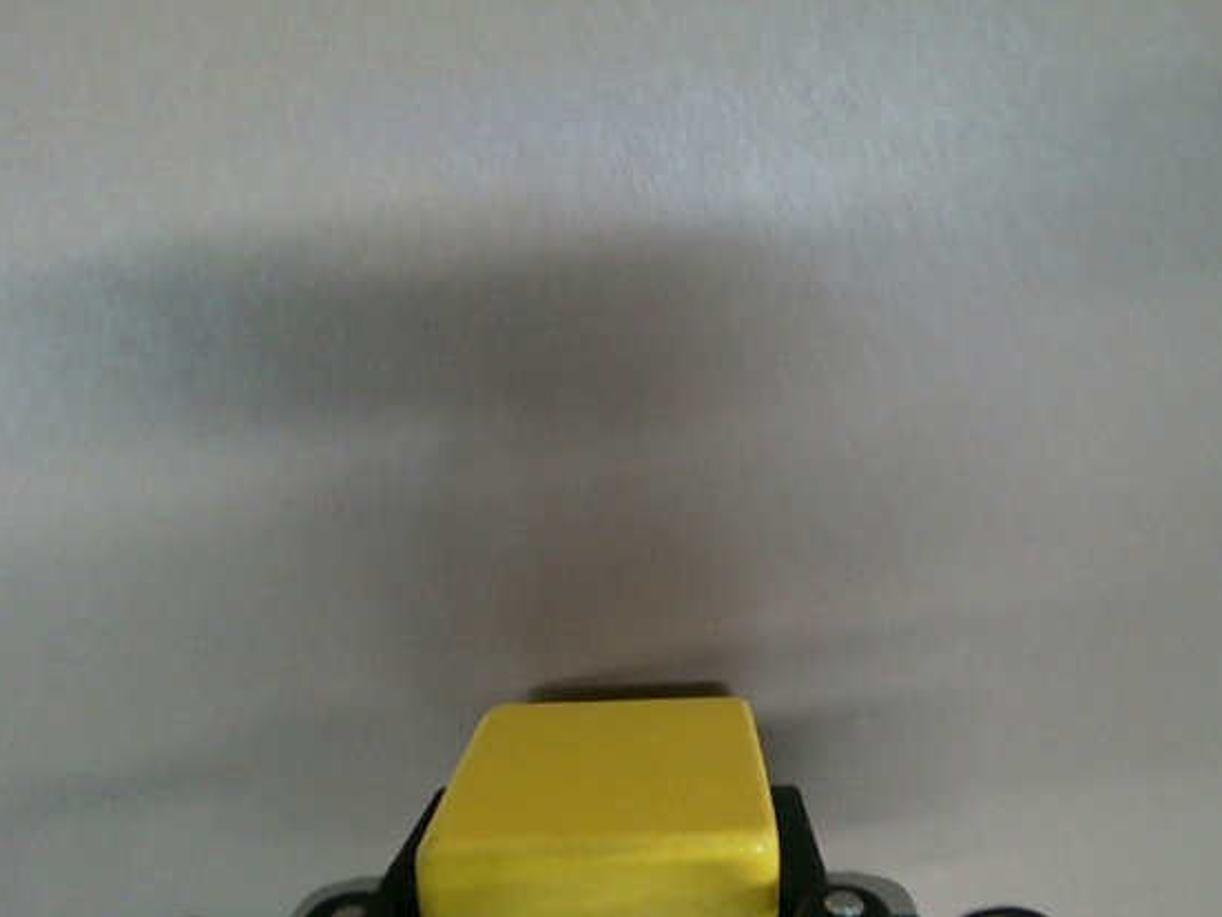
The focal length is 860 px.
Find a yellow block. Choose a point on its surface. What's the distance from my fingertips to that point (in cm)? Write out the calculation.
Where the fingertips would meet: pixel (617, 827), depth ≈ 16.4 cm
Yellow block: pixel (596, 856), depth ≈ 11.3 cm
Ahead = object depth − fingertip depth = 11.3 − 16.4 = -5.1 cm
Right of the fingertips ≈ 0.1 cm
Down from the fingertips ≈ -1.5 cm
Distance = √(ahead² + right² + down²) = √((-5.1)² + 0.1² + (-1.5)²) = 5.3 cm
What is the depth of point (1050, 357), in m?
0.149
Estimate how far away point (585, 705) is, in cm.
15.5
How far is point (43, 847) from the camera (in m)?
0.172
